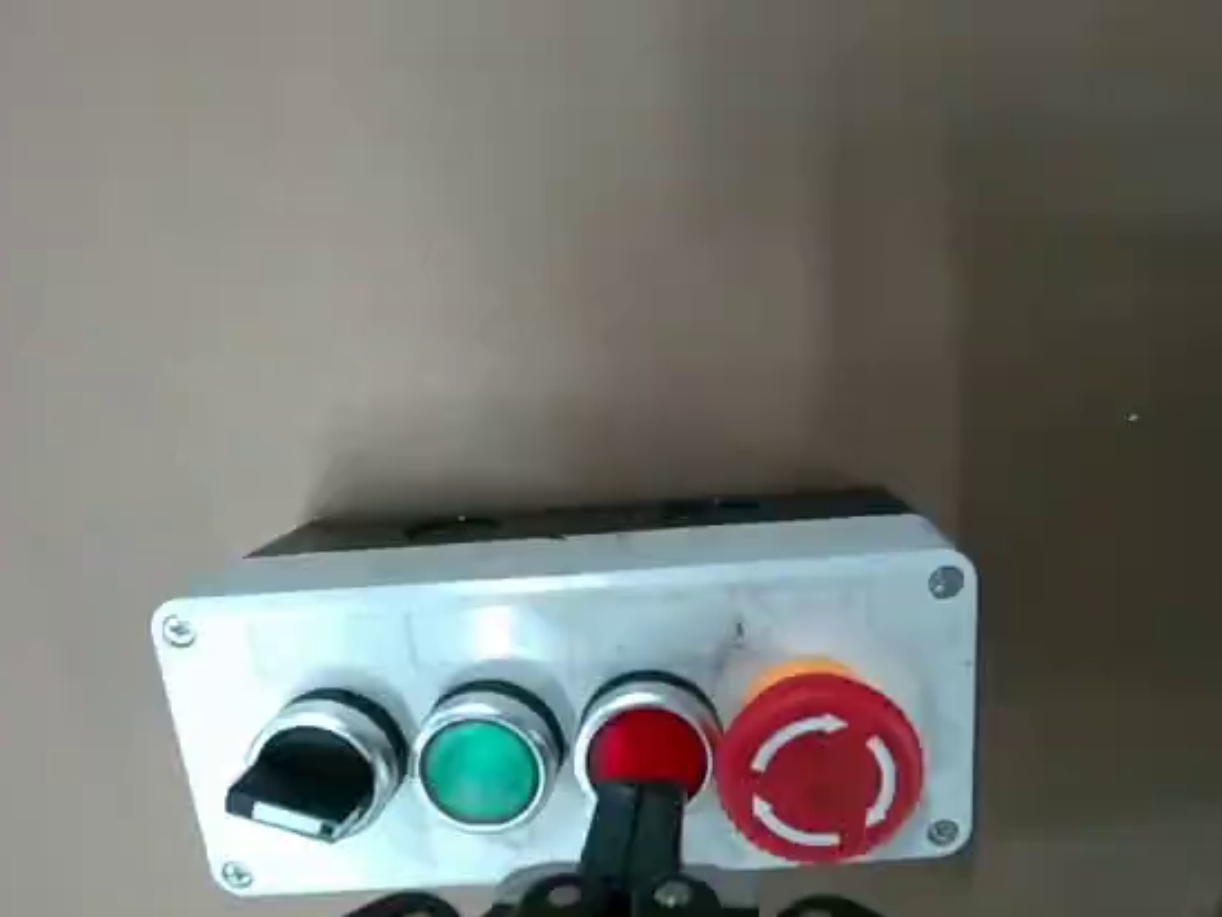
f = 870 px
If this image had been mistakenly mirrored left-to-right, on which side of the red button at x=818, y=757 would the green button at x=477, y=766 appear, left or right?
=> Right.
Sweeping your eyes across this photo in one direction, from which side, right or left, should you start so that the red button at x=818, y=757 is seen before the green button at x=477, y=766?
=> Right.
